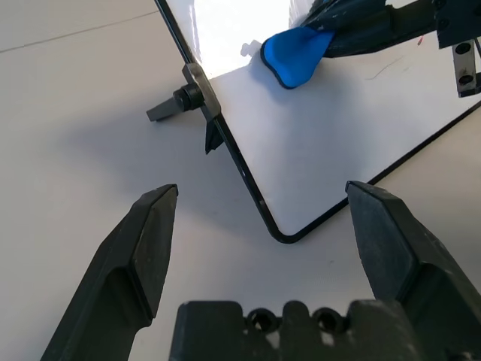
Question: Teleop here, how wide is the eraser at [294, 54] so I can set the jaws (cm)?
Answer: Best guess: 1.8 cm.

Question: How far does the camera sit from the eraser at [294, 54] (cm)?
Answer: It's roughly 9.6 cm from the lens.

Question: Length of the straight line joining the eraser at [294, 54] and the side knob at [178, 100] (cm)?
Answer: Estimated: 4.1 cm.

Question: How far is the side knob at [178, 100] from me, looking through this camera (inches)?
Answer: It's 3.3 in away.

